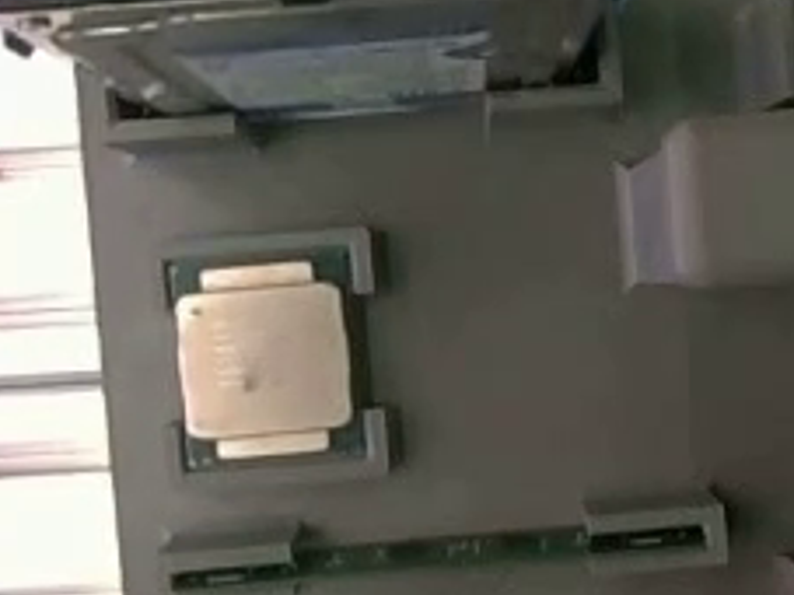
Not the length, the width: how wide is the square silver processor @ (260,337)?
4.3 cm
